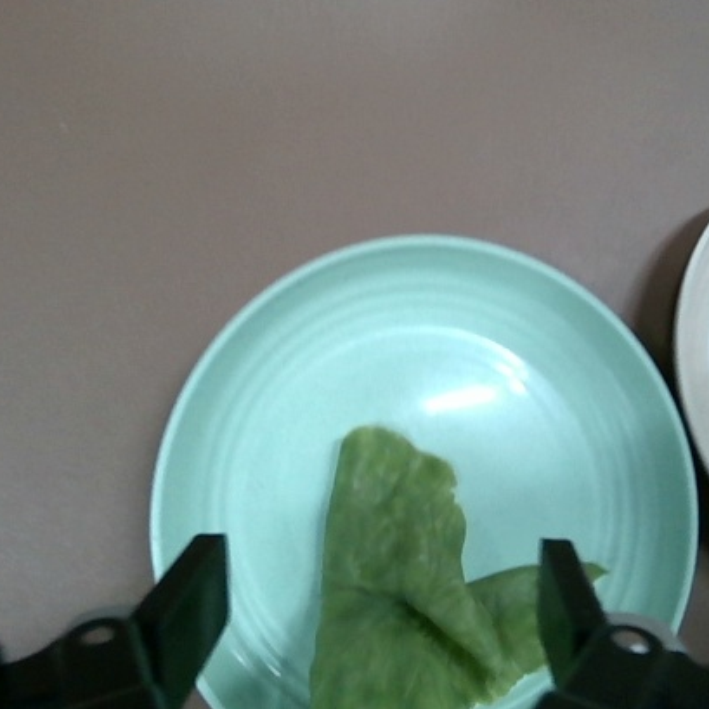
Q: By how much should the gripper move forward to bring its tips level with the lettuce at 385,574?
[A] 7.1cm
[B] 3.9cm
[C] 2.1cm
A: [A]
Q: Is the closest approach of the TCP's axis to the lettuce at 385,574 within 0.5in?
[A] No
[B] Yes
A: [A]
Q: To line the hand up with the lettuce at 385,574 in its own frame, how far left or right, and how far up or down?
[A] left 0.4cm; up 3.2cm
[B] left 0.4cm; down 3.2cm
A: [B]
